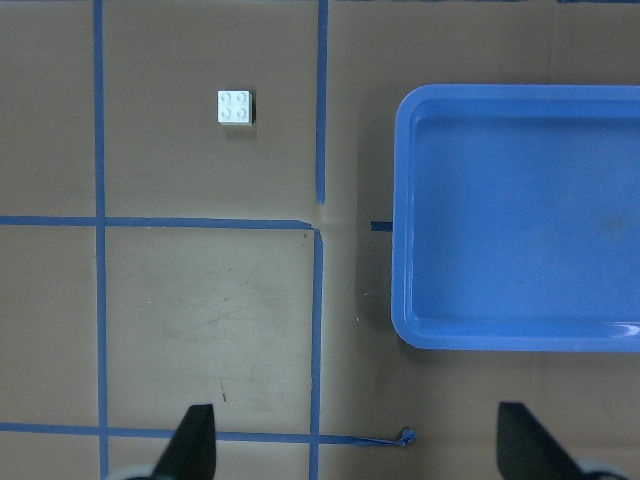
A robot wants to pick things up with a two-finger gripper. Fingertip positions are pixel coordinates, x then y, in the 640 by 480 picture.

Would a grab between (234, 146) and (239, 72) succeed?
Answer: Yes

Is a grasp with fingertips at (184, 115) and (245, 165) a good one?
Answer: No

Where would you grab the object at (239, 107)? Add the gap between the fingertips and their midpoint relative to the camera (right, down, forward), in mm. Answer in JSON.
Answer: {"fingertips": [[212, 109], [262, 109]], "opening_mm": 54, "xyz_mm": [-91, -140, 492]}

